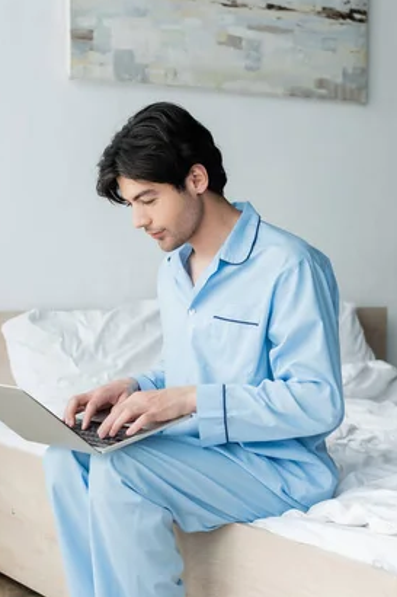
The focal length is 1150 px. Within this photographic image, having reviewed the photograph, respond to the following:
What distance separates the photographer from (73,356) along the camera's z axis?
9.40 feet

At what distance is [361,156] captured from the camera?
12.2ft

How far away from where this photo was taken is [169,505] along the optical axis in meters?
1.88

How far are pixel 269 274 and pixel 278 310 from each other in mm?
69

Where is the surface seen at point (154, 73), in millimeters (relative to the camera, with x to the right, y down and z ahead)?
(-124, -634, 3270)

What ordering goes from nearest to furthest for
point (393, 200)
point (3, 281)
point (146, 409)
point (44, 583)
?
point (146, 409) < point (44, 583) < point (3, 281) < point (393, 200)

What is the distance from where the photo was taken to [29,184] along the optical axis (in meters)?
3.12

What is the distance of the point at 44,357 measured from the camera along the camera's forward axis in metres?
2.86

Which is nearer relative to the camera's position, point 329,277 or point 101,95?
point 329,277

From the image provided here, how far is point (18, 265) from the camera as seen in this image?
10.2 feet

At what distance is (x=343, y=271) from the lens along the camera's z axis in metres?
3.69

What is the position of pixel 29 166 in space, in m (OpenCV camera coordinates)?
(-0.46, -0.36, 3.12)

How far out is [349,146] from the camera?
12.1 feet

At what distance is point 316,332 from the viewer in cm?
186

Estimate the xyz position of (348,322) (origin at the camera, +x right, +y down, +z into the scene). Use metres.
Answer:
(0.44, 0.07, 3.40)

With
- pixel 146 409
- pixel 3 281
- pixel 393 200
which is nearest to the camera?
pixel 146 409

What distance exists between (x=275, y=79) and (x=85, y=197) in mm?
723

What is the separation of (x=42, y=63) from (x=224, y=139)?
0.60 meters

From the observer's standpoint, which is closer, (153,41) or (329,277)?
(329,277)

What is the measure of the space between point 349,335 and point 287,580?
66.6 inches

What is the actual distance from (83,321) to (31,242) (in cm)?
29

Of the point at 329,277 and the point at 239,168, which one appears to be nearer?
the point at 329,277

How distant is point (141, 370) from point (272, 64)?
110 cm
